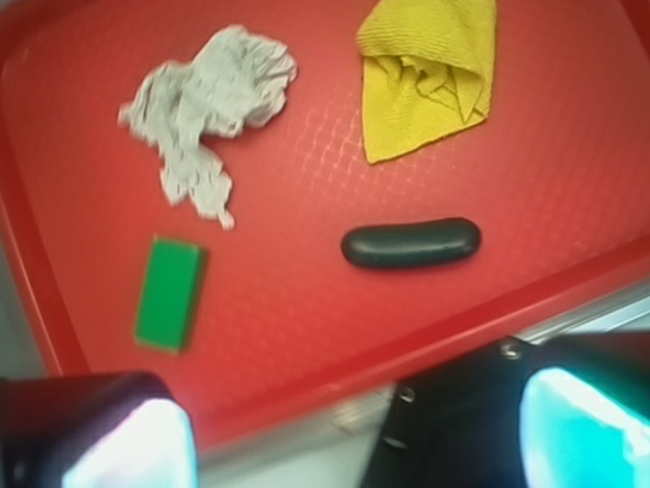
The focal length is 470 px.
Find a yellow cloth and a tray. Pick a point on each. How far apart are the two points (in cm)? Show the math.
Yellow cloth: at (427, 35), depth: about 22.7 cm
Tray: at (597, 177), depth: about 25.6 cm
Gap across the image: about 11.9 cm
Depth gap = 25.6 - 22.7 = 2.9 cm
Distance = sqrt(gap across the image^2 + depth gap^2) = sqrt(11.9^2 + 2.9^2) = 12.2 cm
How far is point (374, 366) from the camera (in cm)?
25.3
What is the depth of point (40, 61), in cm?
28.3
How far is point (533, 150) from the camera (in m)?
0.259
